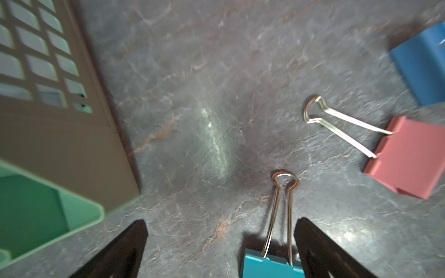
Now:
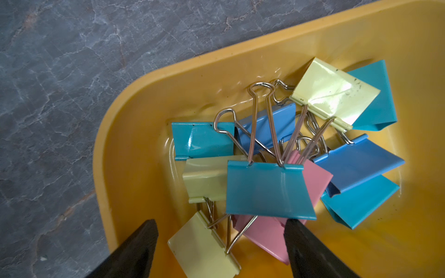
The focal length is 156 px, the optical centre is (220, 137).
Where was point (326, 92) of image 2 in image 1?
out of view
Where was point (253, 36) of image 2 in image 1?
out of view
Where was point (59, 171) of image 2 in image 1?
out of view
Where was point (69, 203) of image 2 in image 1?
out of view
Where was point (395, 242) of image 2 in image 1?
out of view
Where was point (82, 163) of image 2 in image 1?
out of view
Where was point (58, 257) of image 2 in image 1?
out of view
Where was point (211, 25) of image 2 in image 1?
out of view
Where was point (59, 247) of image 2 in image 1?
out of view
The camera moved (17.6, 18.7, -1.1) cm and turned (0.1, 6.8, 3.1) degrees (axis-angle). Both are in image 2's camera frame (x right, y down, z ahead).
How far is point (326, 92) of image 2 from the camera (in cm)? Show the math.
Match in image 1: out of view, so can't triangulate
Estimated depth ~ 12.1 cm
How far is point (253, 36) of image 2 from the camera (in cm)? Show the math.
Match in image 1: out of view, so can't triangulate
Estimated depth ~ 15.6 cm
